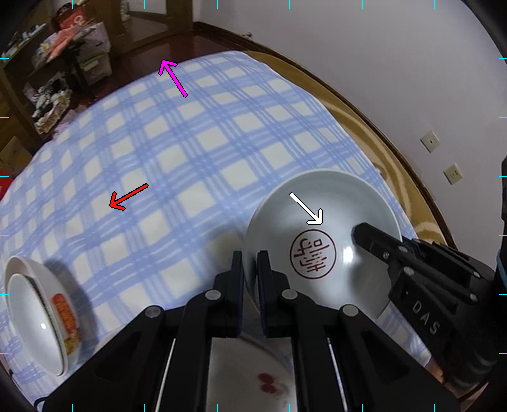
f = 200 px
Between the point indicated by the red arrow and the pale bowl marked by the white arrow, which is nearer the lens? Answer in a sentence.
It's the pale bowl marked by the white arrow.
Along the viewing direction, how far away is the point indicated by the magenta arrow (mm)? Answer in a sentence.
It's about 1008 millimetres away.
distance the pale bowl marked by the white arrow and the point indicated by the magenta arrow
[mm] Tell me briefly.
About 1521 millimetres.
